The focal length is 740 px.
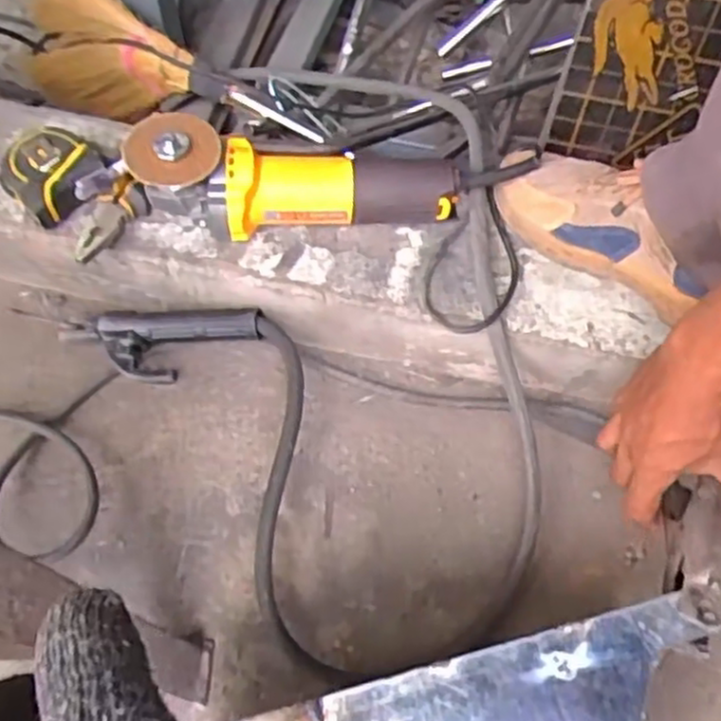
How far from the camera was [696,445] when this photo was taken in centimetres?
49.5

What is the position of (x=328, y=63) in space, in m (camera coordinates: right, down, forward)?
(-0.054, -0.509, 1.272)

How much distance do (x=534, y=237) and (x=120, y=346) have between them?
38.8 cm

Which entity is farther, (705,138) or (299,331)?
(299,331)

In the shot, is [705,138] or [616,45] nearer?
[705,138]

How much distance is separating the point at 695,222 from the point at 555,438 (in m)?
0.241

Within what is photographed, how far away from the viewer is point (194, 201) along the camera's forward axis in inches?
23.97

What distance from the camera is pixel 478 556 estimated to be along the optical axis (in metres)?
0.644

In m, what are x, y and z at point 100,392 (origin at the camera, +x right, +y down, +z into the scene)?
(-0.246, 0.030, 0.702)

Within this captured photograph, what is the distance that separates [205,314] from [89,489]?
0.611ft

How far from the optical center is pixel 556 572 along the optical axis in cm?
64.6

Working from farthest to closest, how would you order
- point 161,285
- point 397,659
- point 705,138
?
point 161,285 > point 397,659 > point 705,138

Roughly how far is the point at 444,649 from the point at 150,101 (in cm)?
73.4

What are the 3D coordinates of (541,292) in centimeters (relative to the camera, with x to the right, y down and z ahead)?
(15.9, -6.0, 65.3)

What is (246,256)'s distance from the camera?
658mm

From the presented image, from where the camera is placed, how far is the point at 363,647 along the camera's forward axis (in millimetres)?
613

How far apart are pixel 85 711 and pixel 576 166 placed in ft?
2.001

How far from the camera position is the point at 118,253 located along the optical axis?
2.166 ft

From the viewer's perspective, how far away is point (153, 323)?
68.9cm

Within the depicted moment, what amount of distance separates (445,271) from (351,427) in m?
0.168

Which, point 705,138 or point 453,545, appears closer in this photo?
point 705,138

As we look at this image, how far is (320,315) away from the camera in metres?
0.673

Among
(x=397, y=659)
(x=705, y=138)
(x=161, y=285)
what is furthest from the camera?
(x=161, y=285)
